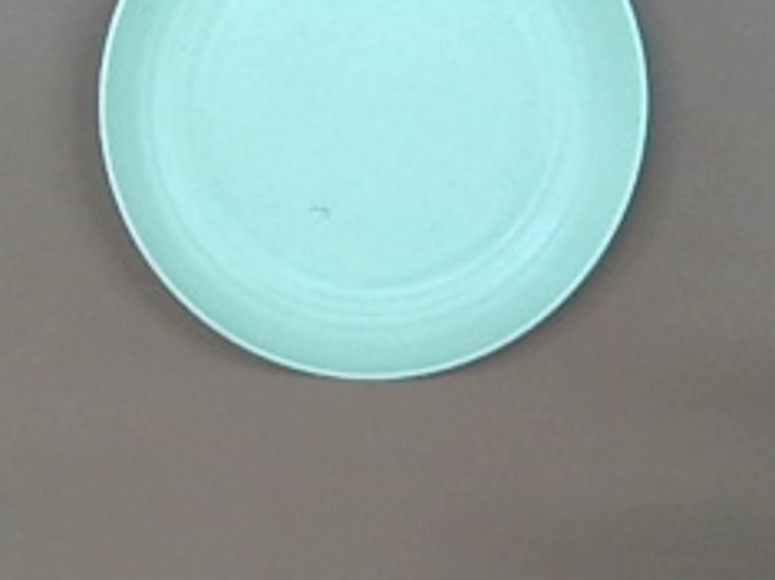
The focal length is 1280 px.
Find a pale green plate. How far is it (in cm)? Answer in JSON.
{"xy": [377, 54], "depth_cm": 54.4}
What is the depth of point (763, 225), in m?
0.550
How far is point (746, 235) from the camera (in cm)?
55.1
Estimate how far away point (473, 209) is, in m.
0.551
